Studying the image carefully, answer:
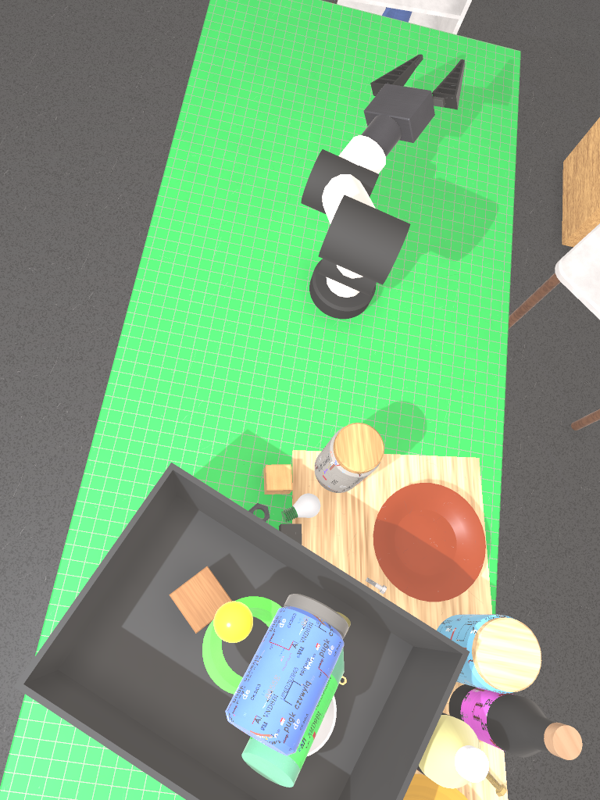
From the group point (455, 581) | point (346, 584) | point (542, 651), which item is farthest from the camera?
point (542, 651)

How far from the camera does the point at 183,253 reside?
97.6cm

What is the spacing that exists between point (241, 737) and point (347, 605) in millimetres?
204

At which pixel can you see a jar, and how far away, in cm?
(494,651), 72.5 cm

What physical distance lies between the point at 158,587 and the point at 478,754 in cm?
41.6

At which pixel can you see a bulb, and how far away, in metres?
[302,508], 0.854 metres

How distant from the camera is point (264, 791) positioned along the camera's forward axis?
0.767 m

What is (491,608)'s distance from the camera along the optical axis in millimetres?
879

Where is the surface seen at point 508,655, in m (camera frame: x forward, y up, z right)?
(0.726, -0.288, 0.235)

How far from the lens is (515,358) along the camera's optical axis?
2.088 metres

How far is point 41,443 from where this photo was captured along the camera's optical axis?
5.825 ft

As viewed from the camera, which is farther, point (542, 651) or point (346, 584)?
point (542, 651)

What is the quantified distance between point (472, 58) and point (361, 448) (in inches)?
33.07

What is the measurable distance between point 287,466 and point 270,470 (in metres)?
0.024

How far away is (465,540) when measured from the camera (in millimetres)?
894

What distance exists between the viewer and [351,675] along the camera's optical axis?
82.2 cm

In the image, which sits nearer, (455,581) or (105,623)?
(105,623)

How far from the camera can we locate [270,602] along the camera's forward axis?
2.439 feet

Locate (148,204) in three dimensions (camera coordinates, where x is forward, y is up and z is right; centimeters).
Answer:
(205.8, 62.4, -48.2)
